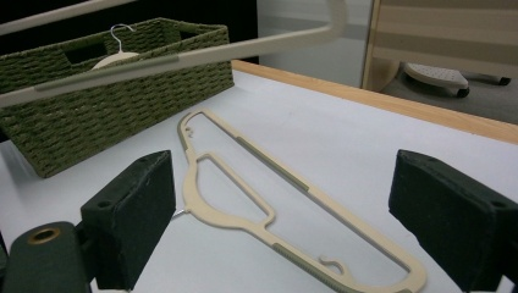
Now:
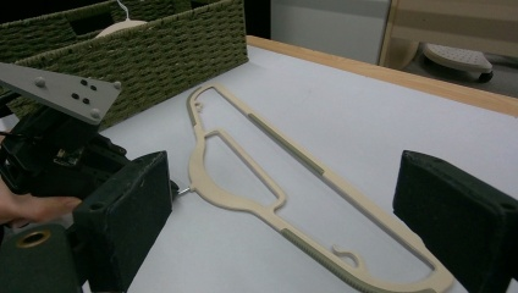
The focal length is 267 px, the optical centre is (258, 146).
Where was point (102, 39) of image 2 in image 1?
[97, 71]
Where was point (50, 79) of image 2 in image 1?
moved
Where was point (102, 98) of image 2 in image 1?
moved
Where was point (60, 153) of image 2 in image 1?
moved
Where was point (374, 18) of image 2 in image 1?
[355, 40]
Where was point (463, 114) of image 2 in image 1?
[428, 131]
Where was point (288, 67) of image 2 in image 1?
[272, 91]
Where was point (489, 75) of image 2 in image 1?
[466, 90]
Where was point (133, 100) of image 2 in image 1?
[125, 125]
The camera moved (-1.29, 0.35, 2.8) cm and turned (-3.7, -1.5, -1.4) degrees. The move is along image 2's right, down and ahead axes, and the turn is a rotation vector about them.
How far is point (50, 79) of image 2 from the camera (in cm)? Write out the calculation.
In image 1: it moved, so can't triangulate
Depth ~ 18.7 cm
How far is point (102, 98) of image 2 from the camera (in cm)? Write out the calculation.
In image 1: it moved, so can't triangulate
Depth ~ 20.8 cm
